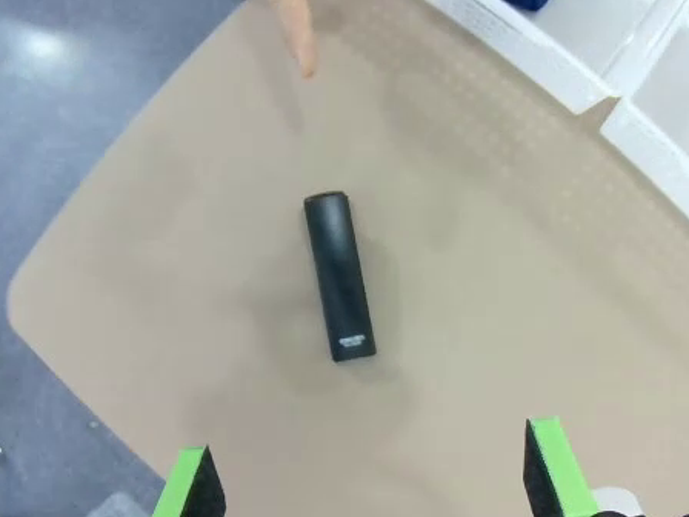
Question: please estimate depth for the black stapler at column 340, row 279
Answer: It's roughly 0.358 metres from the lens.

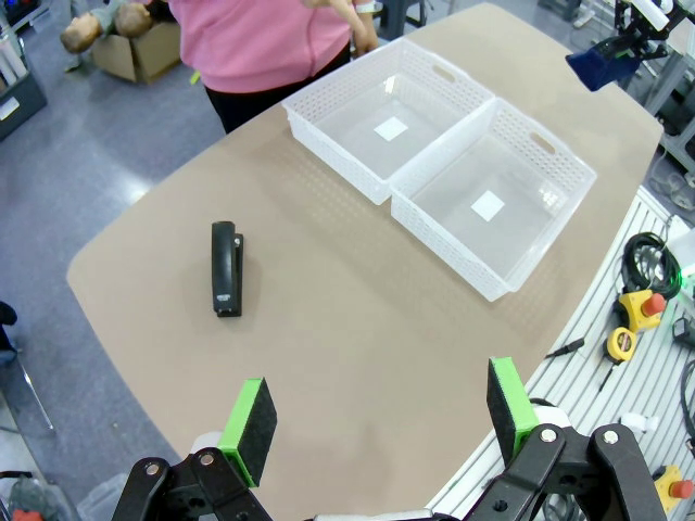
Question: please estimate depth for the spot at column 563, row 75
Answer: It's roughly 0.766 metres from the lens.

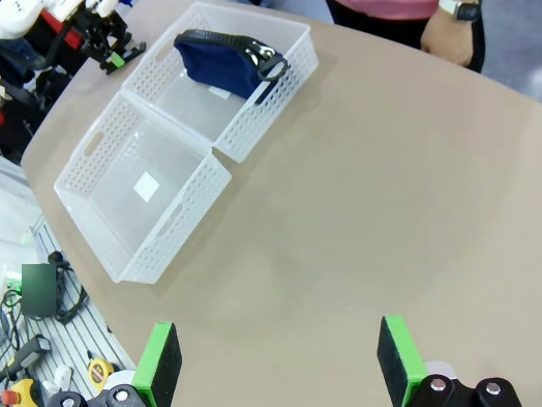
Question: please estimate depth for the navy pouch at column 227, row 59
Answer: It's roughly 0.524 metres from the lens.

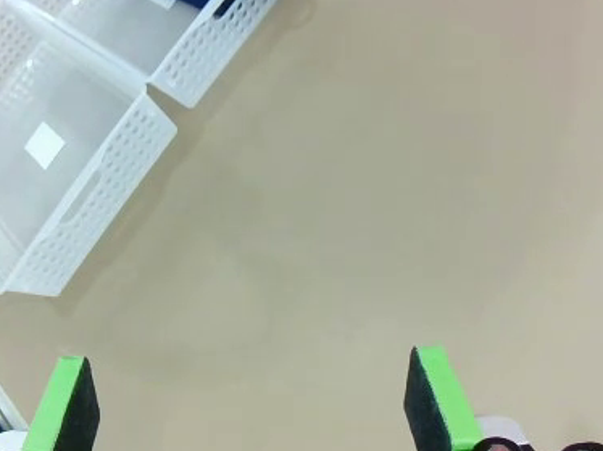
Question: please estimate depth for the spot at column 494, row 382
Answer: It's roughly 0.366 metres from the lens.

